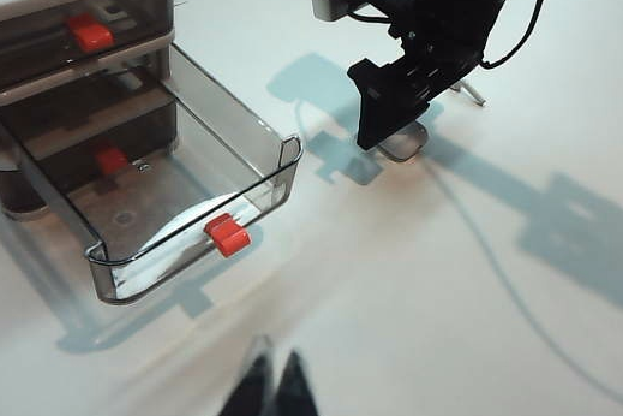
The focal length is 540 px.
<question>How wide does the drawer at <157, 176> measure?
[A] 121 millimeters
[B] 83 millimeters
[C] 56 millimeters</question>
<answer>A</answer>
